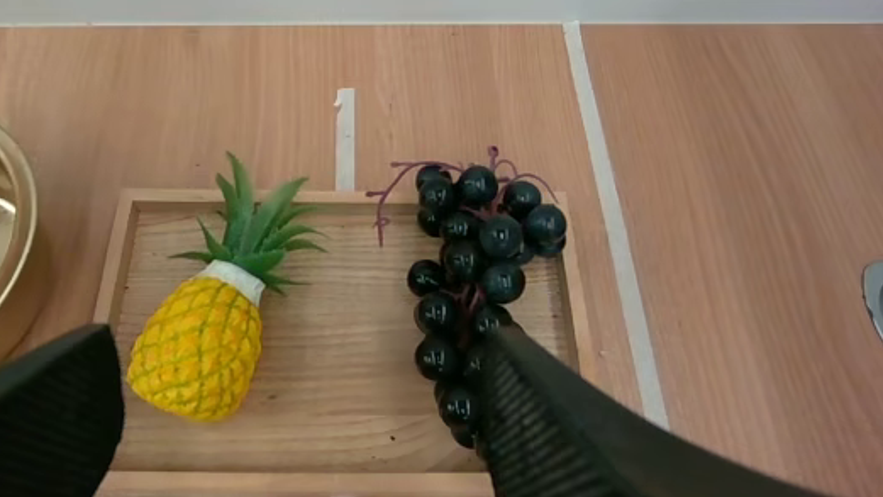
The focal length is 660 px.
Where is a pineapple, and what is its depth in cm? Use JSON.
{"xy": [195, 353], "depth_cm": 29.4}
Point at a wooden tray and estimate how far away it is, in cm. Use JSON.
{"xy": [339, 418], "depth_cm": 33.6}
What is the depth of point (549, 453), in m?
0.08
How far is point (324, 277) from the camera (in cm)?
37.4
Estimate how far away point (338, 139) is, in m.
0.43
